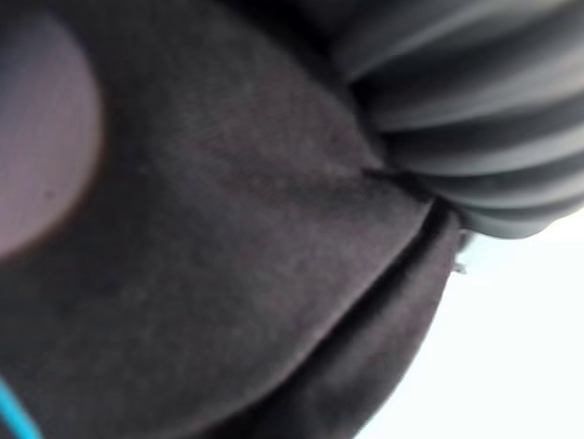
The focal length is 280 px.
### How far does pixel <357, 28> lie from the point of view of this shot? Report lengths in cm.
about 5.5 cm

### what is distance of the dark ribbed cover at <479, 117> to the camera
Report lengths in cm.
about 5.8 cm

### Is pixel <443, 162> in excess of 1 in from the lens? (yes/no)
yes

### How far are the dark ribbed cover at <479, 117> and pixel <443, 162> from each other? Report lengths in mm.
about 11 mm

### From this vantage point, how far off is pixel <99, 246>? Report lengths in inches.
about 2.2 in

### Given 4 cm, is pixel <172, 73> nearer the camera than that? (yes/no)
no

